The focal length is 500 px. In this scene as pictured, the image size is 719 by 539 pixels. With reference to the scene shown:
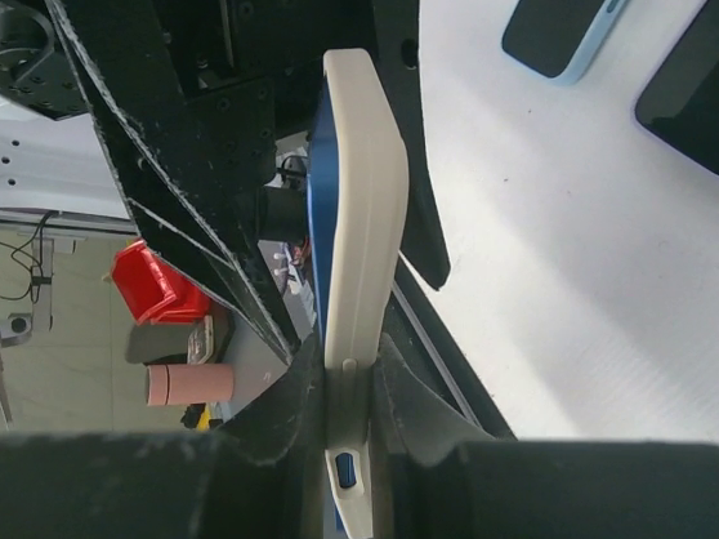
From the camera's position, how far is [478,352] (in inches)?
13.67

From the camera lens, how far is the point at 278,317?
0.15m

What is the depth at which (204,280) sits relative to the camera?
7.10 inches

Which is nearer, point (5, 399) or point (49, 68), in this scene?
point (49, 68)

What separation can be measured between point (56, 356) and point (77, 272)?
570mm

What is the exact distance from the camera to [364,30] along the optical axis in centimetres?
16.2

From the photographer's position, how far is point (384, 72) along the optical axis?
162 millimetres

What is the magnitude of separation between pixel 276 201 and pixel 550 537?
1.773ft

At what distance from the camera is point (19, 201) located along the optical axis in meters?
0.43

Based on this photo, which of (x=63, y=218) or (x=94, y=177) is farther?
(x=63, y=218)

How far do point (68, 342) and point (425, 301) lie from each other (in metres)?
2.86

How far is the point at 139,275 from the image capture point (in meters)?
0.88

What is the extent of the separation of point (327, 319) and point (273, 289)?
5.3 centimetres

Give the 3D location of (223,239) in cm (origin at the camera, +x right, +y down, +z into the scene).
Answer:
(-4.0, -0.9, 14.7)

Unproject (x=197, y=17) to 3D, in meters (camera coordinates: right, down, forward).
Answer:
(-0.047, -0.072, 0.145)

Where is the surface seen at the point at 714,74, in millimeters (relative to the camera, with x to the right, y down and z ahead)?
(155, -85, 222)

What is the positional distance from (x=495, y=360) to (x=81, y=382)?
2822 mm

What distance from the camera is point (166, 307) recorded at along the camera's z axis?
0.86 m

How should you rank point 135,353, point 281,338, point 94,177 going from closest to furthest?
point 281,338 < point 94,177 < point 135,353

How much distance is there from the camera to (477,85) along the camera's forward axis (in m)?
0.37

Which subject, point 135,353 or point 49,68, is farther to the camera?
point 135,353

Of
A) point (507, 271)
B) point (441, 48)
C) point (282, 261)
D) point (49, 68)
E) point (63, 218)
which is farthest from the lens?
point (63, 218)

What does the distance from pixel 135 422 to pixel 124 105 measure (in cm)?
287.0
